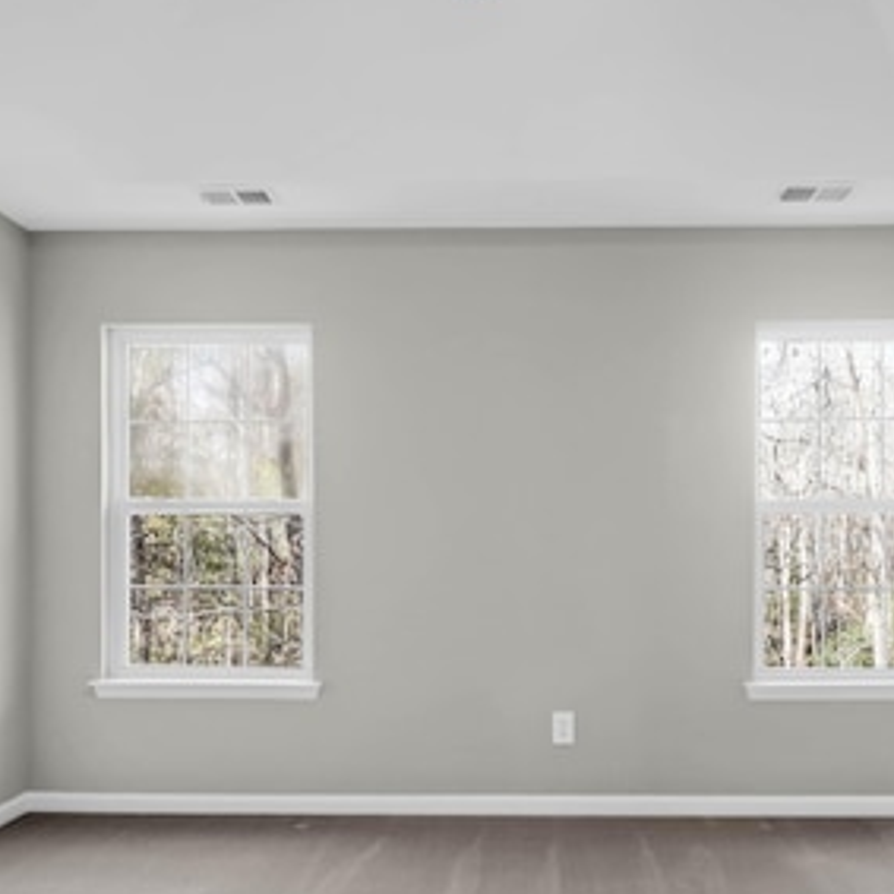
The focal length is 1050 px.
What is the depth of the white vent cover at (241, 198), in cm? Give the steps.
Edges: (199, 198), (273, 198)
True span ≈ 27.7 cm
Span in pixels = 273 − 199 = 74 px
Distance from the camera = focal length × true span / span in pixels = 1050 × 27.7 / 74 = 393.0 cm
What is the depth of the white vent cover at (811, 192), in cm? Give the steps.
Edges: (779, 194), (851, 193)
True span ≈ 27.1 cm
Span in pixels = √((851 − 779)² + (194 − 193)²) = 72 px
Distance from the camera = focal length × true span / span in pixels = 1050 × 27.1 / 72 = 395.2 cm
